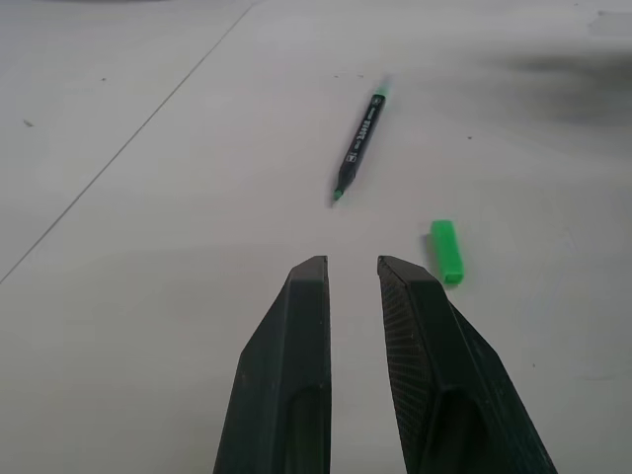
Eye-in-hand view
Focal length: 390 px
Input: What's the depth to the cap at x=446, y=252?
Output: It's 7.4in away.
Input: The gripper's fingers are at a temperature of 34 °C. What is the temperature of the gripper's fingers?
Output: The gripper's fingers are at 34 °C.
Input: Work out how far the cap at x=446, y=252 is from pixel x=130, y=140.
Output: About 8.8in apart.
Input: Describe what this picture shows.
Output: A dark gripper points over a pale surface on which a dark marker with green ends and a small bright green piece are lying.
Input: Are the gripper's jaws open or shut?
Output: Slightly open
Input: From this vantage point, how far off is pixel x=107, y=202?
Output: I'd say 9.1in.
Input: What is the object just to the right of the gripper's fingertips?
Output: It is a small bright green piece that looks like a pen cap.
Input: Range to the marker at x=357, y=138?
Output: It's 9.6in away.
